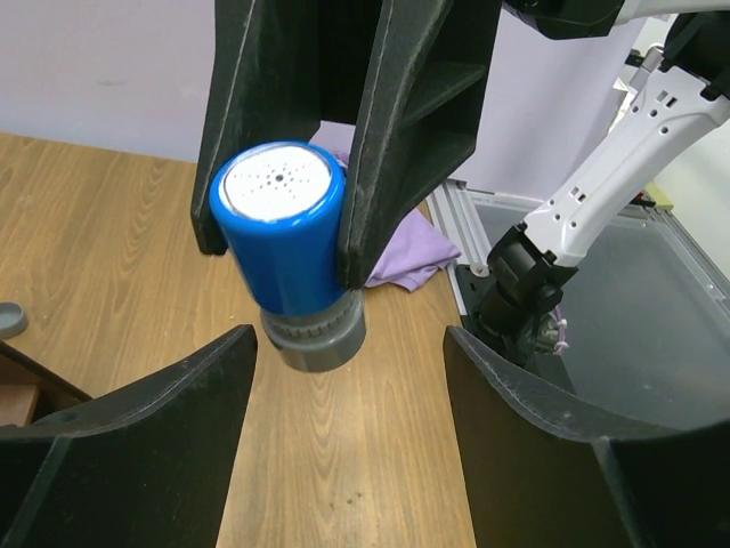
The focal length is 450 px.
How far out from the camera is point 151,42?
58.0cm

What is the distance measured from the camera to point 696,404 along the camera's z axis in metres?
0.589

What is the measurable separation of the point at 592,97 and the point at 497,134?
0.508 feet

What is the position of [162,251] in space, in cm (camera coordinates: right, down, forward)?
(-24.5, -3.3, 53.0)

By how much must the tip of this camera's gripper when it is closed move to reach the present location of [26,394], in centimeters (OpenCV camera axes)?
(-22.8, 6.0, 15.4)

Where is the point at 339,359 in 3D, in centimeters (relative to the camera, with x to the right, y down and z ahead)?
(-0.8, 2.1, 12.1)

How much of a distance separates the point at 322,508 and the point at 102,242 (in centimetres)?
38.5

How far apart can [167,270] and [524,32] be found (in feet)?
1.890

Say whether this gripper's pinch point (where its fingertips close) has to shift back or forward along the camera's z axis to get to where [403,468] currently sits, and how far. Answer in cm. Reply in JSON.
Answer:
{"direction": "forward", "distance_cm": 28.0}

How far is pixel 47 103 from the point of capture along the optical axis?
620 millimetres

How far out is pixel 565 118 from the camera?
731 mm

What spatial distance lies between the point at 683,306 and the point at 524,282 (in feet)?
1.437

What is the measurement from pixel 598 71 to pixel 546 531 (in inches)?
30.65

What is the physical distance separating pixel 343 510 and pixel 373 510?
0.089ft

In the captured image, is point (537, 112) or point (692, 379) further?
point (537, 112)

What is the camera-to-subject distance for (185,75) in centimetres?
61.6

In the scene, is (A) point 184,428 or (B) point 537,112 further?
(B) point 537,112

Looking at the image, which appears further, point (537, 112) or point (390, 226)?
point (537, 112)

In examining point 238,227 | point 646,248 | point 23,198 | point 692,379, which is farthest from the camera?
point 646,248

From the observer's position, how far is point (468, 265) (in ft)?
2.137

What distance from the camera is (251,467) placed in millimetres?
393

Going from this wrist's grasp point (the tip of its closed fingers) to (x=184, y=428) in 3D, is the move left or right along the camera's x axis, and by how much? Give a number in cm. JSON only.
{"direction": "left", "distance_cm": 3.2}

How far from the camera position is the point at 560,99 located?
706 mm

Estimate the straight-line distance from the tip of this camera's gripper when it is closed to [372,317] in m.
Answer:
0.400

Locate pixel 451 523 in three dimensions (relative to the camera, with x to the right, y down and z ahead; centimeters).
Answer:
(7.6, 22.3, 40.6)

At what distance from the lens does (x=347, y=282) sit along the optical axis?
9.3 cm

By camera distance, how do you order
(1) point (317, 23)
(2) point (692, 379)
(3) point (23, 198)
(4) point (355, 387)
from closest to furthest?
(1) point (317, 23) < (4) point (355, 387) < (3) point (23, 198) < (2) point (692, 379)
